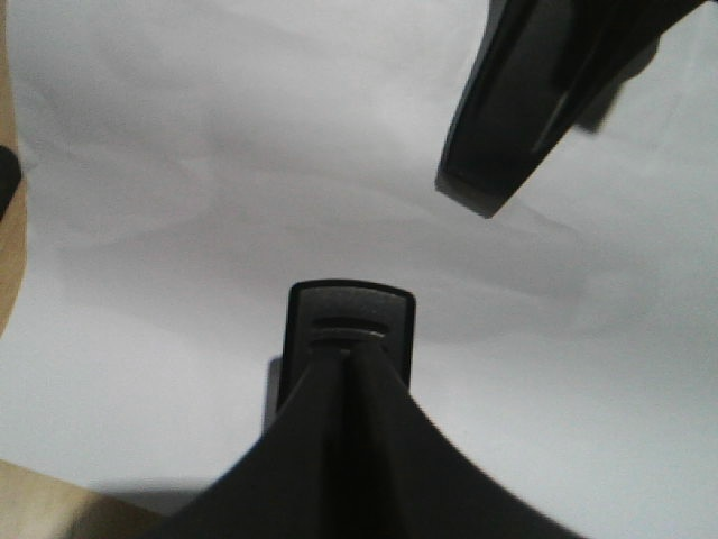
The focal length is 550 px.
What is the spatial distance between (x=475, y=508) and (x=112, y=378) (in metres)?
0.18

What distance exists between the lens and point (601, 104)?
8.39 inches

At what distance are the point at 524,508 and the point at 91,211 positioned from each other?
0.692 feet

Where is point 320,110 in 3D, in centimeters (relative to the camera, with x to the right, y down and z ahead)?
(-1.0, -6.0, 24.2)

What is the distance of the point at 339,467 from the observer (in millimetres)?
87

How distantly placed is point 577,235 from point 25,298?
223 mm

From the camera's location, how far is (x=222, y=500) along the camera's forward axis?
0.07m

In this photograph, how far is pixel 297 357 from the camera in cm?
13.6

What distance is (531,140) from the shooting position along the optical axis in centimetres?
15.6

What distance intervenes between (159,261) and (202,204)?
29mm

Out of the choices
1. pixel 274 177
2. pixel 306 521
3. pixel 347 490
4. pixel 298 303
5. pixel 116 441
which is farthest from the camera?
pixel 274 177

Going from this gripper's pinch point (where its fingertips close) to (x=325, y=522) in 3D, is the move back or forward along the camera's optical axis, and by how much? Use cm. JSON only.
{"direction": "back", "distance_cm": 6.0}

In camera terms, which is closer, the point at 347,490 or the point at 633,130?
the point at 347,490

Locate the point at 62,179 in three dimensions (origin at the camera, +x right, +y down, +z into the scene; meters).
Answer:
(-0.116, -0.028, 0.230)

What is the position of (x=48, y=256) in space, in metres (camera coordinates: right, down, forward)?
(-0.117, 0.003, 0.222)

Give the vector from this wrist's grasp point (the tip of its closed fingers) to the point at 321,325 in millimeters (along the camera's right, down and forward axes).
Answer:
(-6, -11, 17)

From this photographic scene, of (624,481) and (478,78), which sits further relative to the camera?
(624,481)

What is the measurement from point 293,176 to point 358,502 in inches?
6.23

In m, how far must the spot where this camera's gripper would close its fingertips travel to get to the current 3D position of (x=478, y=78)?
0.10

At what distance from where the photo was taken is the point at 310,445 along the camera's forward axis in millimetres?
79

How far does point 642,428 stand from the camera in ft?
0.70

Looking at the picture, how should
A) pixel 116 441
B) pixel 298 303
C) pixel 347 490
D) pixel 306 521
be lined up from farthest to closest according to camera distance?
pixel 116 441
pixel 298 303
pixel 347 490
pixel 306 521

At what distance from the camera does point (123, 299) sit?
0.715ft

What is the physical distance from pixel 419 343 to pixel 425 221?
0.05 meters

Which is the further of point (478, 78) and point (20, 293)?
point (20, 293)

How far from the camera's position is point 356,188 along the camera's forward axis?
9.32 inches

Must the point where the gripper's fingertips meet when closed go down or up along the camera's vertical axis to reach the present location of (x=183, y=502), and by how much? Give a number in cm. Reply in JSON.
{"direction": "down", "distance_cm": 5.2}
